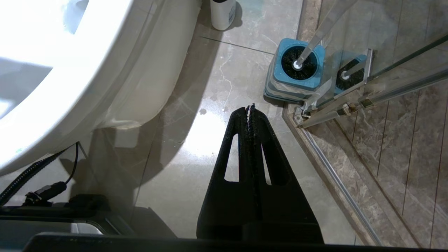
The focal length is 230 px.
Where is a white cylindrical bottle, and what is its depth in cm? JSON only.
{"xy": [222, 13], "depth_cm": 58.4}
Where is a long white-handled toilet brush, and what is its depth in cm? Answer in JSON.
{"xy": [316, 32], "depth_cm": 35.8}
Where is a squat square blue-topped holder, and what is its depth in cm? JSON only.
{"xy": [298, 69], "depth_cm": 48.5}
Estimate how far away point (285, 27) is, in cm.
67.7
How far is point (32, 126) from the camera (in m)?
0.228
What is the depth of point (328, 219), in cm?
59.3
